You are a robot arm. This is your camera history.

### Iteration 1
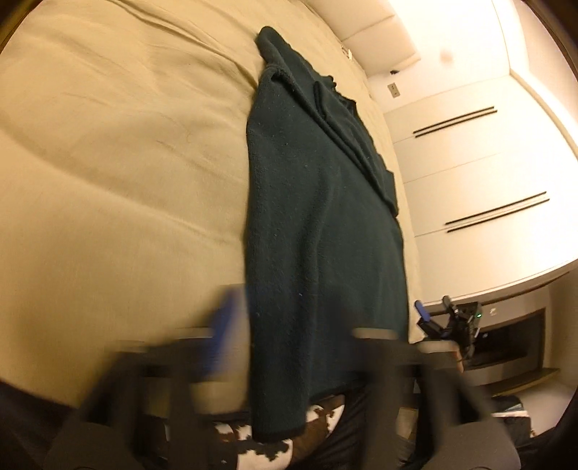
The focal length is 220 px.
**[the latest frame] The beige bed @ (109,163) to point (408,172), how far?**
Approx. 2109 mm.


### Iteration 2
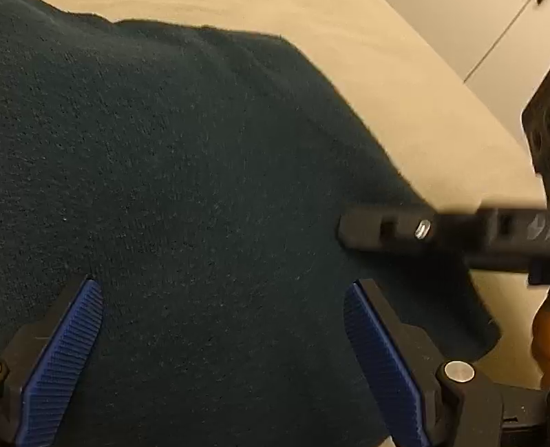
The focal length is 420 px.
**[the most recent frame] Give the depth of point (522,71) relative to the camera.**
Approx. 1210 mm.

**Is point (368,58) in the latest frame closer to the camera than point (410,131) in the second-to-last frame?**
Yes.

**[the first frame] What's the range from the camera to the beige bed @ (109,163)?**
Approx. 71 mm.

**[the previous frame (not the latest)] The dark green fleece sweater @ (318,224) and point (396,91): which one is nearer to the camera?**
The dark green fleece sweater @ (318,224).

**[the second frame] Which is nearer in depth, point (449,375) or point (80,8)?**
Point (449,375).

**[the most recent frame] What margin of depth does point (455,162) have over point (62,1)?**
Approx. 167 mm.

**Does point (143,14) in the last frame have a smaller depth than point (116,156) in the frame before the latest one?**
No.

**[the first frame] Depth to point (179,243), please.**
Approx. 94 mm.

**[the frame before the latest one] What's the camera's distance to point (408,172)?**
Approx. 1713 mm.

